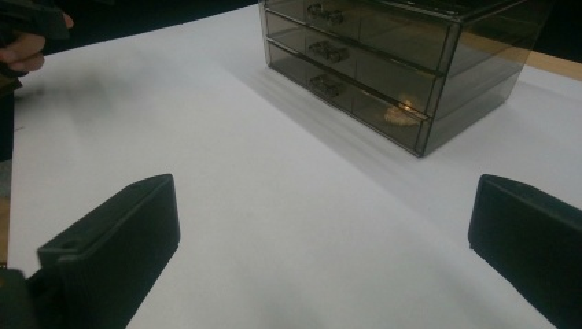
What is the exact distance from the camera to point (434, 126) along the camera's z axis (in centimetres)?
21.7

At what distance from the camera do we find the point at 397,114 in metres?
0.236

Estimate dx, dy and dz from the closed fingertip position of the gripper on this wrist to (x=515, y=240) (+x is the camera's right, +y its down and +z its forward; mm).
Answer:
(48, 13, -38)

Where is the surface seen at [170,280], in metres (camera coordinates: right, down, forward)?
(-0.070, 0.068, 0.174)

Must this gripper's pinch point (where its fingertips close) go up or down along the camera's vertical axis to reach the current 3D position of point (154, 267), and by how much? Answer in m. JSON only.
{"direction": "down", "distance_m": 0.019}

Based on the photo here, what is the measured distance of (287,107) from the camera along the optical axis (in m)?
0.306

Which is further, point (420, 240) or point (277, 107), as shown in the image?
point (277, 107)

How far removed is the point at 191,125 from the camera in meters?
0.293

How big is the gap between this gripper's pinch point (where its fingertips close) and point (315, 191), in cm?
10.7

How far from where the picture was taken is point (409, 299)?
15.7cm

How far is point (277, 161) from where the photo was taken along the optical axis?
24.6 cm

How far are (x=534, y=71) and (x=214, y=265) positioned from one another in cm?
39.2

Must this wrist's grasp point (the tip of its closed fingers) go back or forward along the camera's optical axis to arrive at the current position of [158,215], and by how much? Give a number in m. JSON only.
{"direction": "back", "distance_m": 0.036}

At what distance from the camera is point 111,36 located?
0.514 metres

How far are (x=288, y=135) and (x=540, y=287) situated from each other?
0.710 feet

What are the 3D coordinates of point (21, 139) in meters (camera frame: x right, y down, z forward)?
(-0.263, -0.025, 0.289)

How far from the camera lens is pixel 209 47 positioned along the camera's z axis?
1.451 ft

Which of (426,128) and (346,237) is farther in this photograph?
(426,128)

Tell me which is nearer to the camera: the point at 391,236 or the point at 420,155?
the point at 391,236

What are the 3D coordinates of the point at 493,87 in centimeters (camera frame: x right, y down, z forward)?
(16.9, -6.5, 24.8)

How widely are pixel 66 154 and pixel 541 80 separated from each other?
1.584 ft

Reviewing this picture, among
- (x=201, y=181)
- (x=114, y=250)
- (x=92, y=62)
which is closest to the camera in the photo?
(x=114, y=250)

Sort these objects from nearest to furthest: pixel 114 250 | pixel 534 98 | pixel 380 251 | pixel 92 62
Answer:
1. pixel 114 250
2. pixel 380 251
3. pixel 534 98
4. pixel 92 62

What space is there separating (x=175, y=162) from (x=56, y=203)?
0.089 meters

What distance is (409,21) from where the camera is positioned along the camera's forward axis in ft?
0.640

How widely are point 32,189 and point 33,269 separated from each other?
8.3cm

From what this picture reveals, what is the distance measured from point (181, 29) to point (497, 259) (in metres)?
0.559
